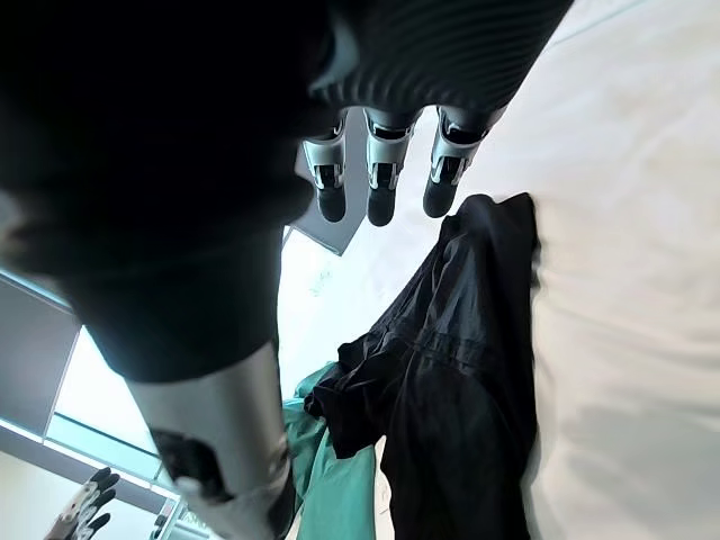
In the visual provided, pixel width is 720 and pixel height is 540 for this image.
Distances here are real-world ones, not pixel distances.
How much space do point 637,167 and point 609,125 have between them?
8.4cm

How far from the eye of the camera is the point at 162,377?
63 millimetres

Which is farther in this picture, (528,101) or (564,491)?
(528,101)

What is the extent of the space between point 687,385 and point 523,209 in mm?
249

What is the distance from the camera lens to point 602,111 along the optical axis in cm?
38.2

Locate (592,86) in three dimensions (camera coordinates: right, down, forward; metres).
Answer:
(0.298, -0.244, 0.416)

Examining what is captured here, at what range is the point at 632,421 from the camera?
22.1 centimetres

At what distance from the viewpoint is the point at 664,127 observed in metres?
0.306

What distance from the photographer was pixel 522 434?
272 mm

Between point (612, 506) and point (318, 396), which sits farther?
point (318, 396)

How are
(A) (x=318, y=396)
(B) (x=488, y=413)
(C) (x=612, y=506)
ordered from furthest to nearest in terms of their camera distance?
1. (A) (x=318, y=396)
2. (B) (x=488, y=413)
3. (C) (x=612, y=506)

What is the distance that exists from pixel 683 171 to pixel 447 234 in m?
0.270

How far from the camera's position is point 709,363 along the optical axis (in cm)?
19.7

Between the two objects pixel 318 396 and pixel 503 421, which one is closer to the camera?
pixel 503 421

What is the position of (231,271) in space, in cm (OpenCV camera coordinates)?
(-2.2, -0.2, 6.1)

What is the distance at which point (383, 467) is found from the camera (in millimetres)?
358

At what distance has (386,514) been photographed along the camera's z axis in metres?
0.348

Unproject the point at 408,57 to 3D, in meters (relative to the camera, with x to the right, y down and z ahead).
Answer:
(0.010, -0.041, 0.061)

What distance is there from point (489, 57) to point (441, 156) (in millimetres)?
76

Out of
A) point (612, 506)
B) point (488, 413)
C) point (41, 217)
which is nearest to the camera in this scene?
point (41, 217)

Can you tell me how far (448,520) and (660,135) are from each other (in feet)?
1.271

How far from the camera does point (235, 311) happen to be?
0.065 metres

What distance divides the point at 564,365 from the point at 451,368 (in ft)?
0.322
